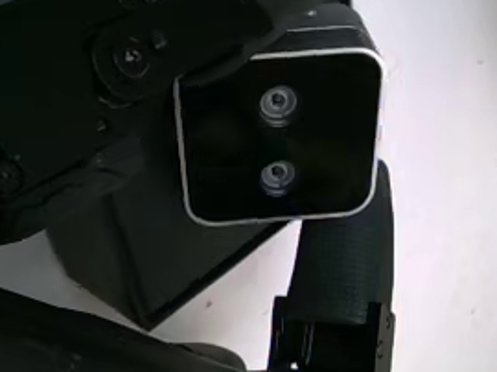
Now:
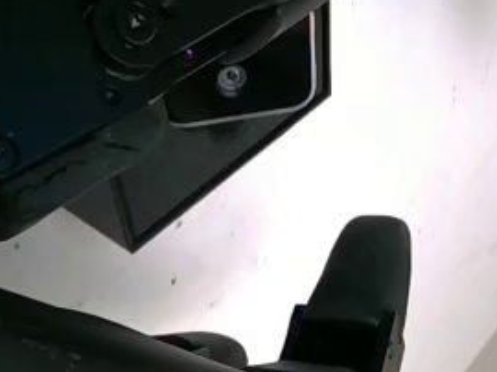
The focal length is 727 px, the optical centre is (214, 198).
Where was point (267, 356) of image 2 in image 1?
out of view
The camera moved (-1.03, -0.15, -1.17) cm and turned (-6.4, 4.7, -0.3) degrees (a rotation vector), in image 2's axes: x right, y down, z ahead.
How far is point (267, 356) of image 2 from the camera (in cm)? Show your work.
Same point in image 1: out of view, so can't triangulate
Estimated depth ≈ 36.7 cm
